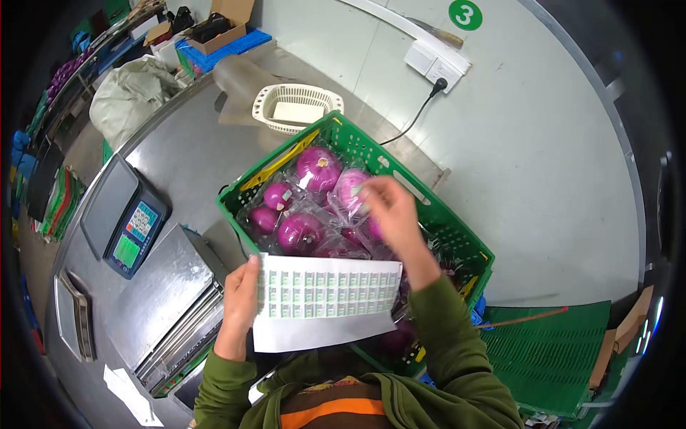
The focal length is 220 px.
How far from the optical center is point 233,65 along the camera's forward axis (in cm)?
72.7

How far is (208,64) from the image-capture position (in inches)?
29.36

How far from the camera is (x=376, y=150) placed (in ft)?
1.850

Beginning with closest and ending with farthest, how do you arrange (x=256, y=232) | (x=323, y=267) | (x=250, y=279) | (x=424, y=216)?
(x=250, y=279) → (x=323, y=267) → (x=256, y=232) → (x=424, y=216)

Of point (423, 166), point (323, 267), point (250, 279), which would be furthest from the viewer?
point (423, 166)

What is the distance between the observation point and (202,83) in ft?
2.427

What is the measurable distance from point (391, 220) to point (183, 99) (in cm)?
102.0

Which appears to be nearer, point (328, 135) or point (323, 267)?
point (323, 267)

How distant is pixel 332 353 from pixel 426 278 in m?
0.321

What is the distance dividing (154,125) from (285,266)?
0.921m

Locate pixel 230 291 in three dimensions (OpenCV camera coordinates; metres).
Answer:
(-0.174, 0.130, 0.292)

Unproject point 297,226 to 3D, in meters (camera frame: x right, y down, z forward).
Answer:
(-0.100, 0.043, 0.490)

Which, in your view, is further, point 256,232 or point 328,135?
point 328,135

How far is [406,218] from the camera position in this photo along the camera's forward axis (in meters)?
0.323

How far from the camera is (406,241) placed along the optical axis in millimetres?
325

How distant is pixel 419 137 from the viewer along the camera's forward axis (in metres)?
0.818

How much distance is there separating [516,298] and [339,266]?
1318mm

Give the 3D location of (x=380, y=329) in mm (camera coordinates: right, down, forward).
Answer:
(78, 244, 388)

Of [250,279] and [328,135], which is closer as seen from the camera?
[250,279]

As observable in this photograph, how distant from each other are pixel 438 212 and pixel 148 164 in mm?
1051

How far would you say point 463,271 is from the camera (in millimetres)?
552

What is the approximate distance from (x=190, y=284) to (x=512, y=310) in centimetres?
181.8

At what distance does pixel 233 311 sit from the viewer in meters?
0.278
